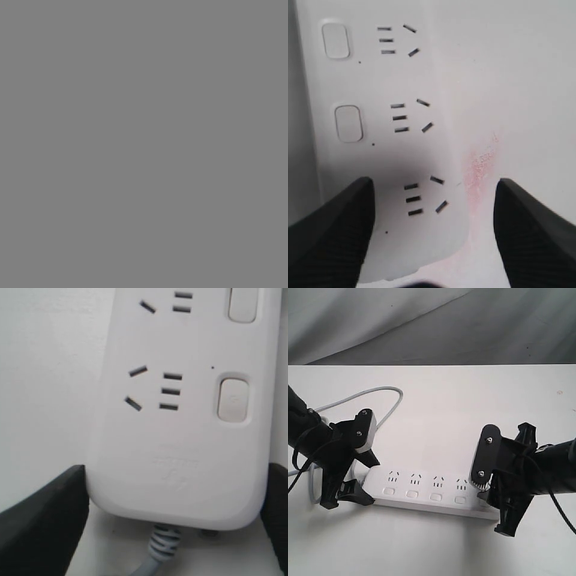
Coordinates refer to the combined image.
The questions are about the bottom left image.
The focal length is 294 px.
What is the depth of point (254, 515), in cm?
10.6
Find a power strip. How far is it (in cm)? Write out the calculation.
Location: (180, 444)
Opposite edges: (101, 397), (271, 411)
Apparent size = sqrt((271 - 101)^2 + (411 - 397)^2) = 171 px
True size: about 6.4 cm
Distance from the camera = focal length * true size / apparent size = 294 * 6.4 / 171 = 11.0 cm
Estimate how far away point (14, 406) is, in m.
0.15
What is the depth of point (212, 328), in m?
0.11
